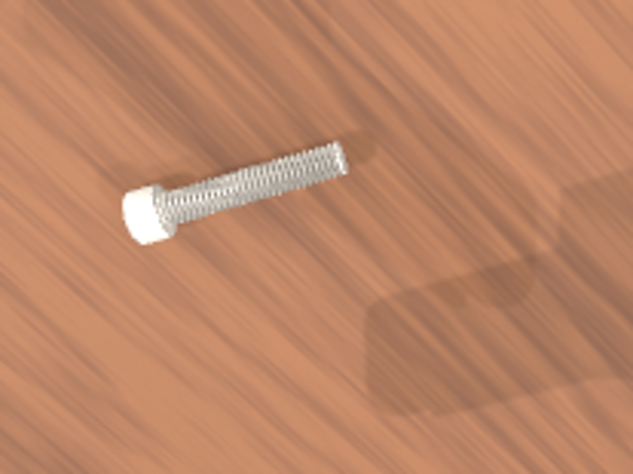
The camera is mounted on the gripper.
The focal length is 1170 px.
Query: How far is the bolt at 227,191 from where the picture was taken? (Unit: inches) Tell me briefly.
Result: 7.8 inches.
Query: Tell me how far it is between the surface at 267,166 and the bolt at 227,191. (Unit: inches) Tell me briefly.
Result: Somewhere around 0.3 inches.
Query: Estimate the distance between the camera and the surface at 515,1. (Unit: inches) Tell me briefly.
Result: The camera is 7.5 inches from the surface at 515,1.
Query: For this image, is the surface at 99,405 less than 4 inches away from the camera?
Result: no
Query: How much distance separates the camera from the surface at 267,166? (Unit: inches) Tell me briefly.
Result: Approximately 7.8 inches.
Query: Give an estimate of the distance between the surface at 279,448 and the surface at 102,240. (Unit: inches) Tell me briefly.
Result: approx 2.0 inches
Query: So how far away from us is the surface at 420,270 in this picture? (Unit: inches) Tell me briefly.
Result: Its depth is about 8.2 inches.
